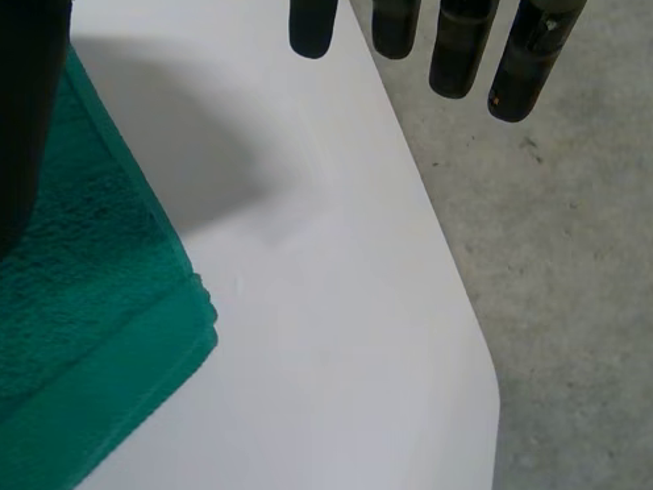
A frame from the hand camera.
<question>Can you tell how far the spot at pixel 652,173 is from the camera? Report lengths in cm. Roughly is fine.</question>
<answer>48</answer>
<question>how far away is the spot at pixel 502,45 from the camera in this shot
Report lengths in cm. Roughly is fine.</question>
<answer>48</answer>
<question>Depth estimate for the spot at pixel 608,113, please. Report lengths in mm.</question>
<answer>472</answer>
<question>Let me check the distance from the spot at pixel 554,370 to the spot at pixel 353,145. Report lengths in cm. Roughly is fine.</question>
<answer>34</answer>
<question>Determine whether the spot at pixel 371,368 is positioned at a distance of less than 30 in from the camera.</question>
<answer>yes</answer>
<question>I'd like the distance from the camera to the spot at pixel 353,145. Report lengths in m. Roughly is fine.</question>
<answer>0.42</answer>
